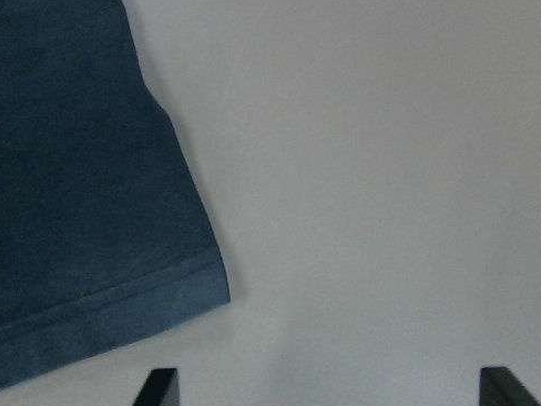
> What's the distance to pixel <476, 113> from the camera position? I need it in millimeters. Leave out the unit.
345
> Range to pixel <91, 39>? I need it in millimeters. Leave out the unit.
285
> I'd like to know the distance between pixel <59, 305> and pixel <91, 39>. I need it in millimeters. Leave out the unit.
145
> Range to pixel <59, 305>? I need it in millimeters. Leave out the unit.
239
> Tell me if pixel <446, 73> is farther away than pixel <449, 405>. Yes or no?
yes
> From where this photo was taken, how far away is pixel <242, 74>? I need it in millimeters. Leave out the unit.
306
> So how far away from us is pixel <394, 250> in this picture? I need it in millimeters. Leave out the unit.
294
